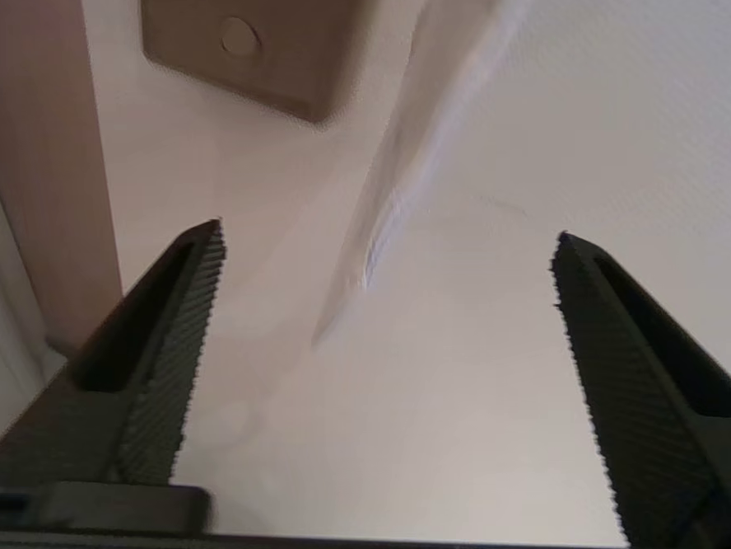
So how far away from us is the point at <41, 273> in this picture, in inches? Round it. approximately 31 inches
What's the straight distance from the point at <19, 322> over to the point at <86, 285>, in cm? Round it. approximately 11 centimeters
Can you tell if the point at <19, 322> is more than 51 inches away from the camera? nope
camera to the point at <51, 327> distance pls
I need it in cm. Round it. approximately 91 centimeters
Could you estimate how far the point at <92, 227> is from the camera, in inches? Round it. approximately 27 inches
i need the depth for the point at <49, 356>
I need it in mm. approximately 931 millimeters
